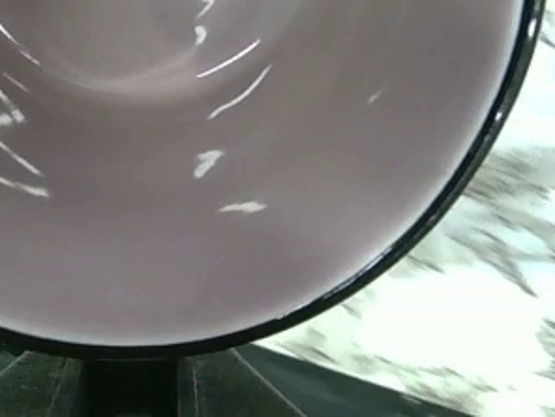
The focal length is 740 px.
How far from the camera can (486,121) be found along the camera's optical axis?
3.95 inches

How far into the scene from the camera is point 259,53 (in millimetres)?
147

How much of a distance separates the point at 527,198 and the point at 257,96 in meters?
0.119

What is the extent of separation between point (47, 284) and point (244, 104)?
56 mm

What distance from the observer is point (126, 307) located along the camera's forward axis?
102mm

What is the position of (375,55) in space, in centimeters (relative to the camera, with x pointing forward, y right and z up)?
(12.4, 1.6, 2.5)

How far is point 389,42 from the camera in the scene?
0.401 ft

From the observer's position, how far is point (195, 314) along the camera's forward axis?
0.334 ft

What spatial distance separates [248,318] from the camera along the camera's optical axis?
10.0cm

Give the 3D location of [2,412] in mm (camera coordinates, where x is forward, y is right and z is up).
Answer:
(82, -32, -24)

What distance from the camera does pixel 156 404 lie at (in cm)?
11.8

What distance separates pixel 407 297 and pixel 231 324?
15.1 cm

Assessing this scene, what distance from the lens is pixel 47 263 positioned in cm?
10.3

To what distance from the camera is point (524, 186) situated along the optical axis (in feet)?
0.747

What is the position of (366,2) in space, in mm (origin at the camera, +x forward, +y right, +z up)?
(129, 15, 35)

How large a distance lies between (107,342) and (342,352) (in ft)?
0.531

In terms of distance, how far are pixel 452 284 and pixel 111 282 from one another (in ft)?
0.513
